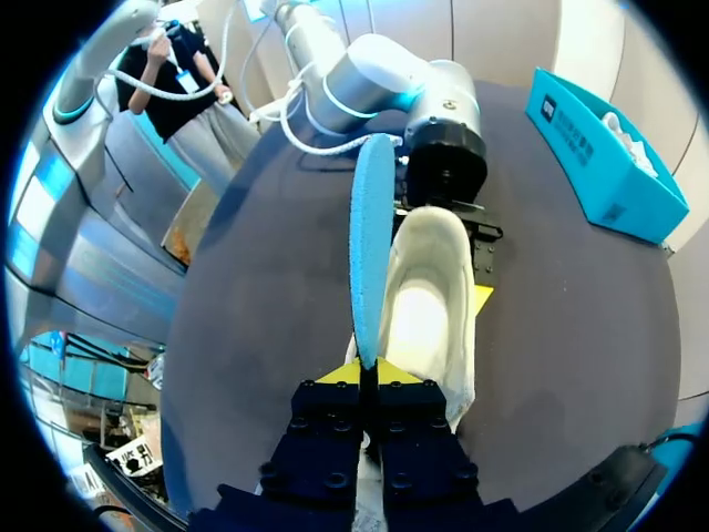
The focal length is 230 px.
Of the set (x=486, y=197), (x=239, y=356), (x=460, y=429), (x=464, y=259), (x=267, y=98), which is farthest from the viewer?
(x=267, y=98)

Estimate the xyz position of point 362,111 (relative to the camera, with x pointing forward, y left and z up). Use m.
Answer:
(0.263, 0.010, 0.220)

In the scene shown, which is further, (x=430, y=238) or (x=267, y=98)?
(x=267, y=98)

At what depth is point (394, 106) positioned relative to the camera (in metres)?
0.27

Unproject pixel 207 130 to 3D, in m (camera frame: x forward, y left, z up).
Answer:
(0.722, 0.741, 0.651)

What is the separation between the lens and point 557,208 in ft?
0.85

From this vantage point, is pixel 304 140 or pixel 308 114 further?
pixel 304 140

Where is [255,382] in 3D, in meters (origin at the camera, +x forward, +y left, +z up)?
(0.217, 0.128, -0.123)

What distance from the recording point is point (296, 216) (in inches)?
12.05

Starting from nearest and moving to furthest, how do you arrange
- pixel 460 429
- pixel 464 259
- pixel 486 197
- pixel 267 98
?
pixel 464 259 < pixel 460 429 < pixel 486 197 < pixel 267 98

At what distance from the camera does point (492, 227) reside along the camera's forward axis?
7.83 inches

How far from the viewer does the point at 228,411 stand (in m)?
0.20

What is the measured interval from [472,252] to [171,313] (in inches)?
28.60

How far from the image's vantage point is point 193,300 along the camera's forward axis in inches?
10.77

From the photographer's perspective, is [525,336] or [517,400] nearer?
[517,400]

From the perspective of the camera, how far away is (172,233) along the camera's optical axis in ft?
5.00

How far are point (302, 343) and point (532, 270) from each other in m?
0.28

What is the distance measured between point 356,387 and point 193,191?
258.9cm

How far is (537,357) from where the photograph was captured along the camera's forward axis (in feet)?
0.62

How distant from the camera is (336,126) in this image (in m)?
0.29

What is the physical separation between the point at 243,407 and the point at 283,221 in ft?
0.82

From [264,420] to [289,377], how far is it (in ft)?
0.21

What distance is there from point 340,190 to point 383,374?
278 millimetres
